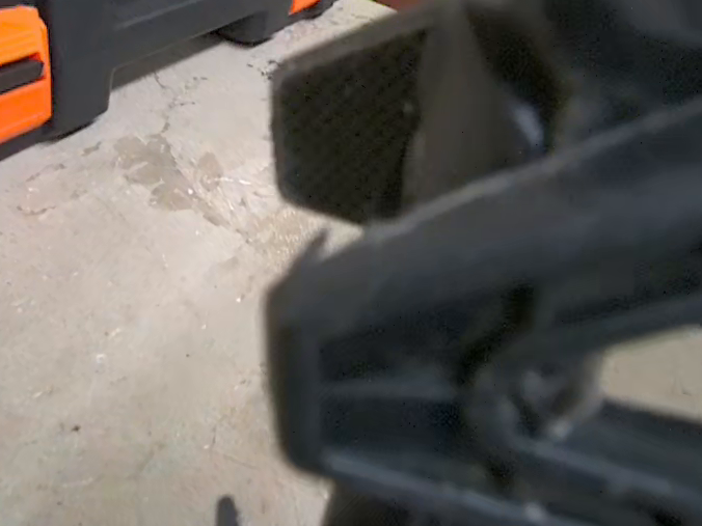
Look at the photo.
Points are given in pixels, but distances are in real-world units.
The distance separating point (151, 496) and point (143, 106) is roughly 208mm.
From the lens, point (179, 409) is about 230mm away.
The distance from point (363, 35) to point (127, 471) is 170mm.
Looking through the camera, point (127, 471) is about 213mm away.
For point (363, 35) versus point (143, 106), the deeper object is point (143, 106).
